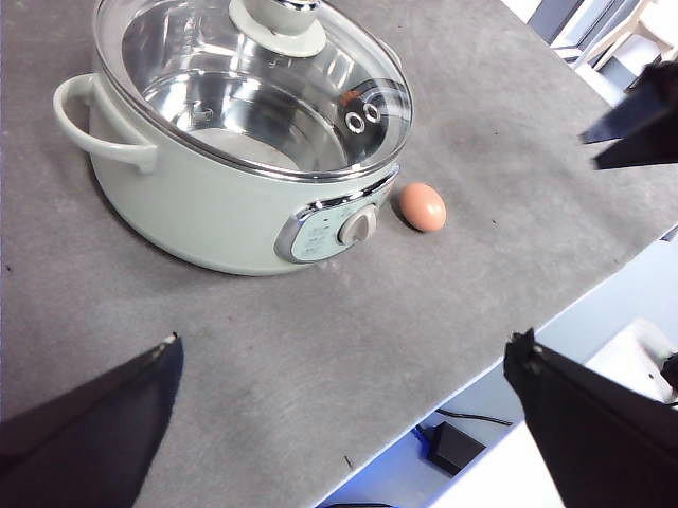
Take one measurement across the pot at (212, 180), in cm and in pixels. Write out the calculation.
Actual size: about 23.0 cm
Edge pixels: (69, 138), (408, 138)
Size in pixels = 408 - 69 = 339 px
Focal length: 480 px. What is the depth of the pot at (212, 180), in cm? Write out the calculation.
Distance from the camera = focal length * actual size / size in pixels = 480 * 23.0 / 339 = 32.6 cm
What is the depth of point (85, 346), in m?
0.334
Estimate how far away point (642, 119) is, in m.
0.335
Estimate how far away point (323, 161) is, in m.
0.468
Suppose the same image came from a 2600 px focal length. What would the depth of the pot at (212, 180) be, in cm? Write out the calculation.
Distance from the camera = focal length * actual size / size in pixels = 2600 * 23.0 / 339 = 176.4 cm
